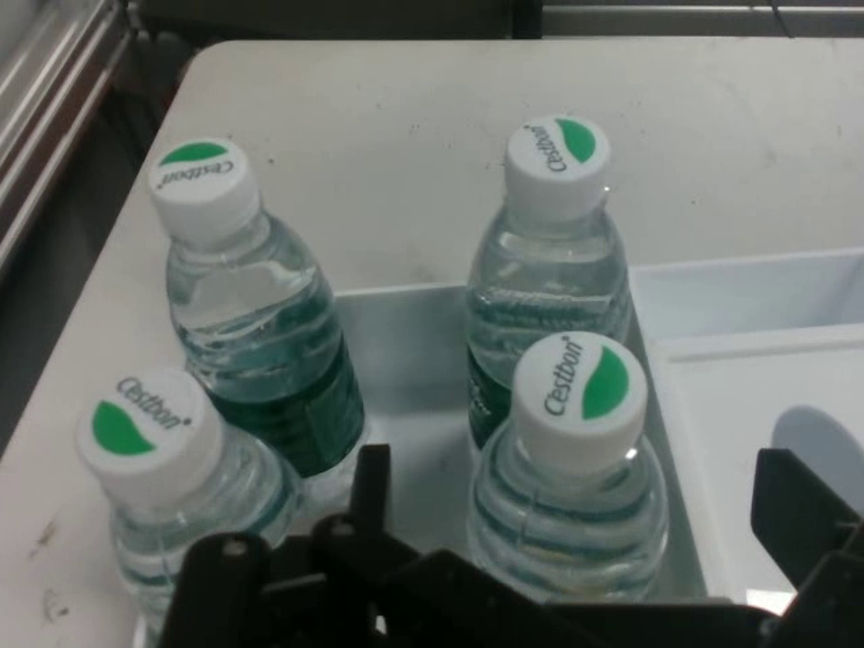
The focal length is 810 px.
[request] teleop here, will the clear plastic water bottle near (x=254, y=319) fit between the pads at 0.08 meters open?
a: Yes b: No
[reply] a: Yes
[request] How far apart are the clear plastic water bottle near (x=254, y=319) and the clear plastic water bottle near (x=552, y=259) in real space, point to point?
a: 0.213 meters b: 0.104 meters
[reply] b: 0.104 meters
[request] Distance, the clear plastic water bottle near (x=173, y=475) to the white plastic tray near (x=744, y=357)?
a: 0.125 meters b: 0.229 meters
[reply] b: 0.229 meters
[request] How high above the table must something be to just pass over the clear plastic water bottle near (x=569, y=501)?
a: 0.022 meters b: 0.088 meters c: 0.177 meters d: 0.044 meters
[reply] c: 0.177 meters
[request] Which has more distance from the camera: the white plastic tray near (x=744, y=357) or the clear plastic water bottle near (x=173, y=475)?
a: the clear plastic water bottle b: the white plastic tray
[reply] b: the white plastic tray
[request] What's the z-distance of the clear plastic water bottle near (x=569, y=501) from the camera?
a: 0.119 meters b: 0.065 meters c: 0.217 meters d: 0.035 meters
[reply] c: 0.217 meters
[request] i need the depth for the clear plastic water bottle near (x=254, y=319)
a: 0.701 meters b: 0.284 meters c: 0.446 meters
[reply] b: 0.284 meters
